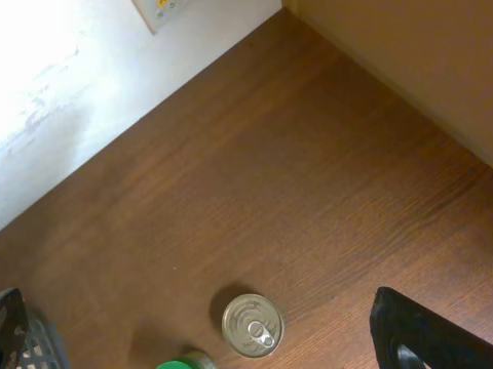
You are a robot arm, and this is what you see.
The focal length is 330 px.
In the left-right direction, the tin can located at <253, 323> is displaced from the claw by 62 mm right.
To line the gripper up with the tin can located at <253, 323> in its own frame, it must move 258 mm down.
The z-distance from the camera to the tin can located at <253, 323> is 412 mm.
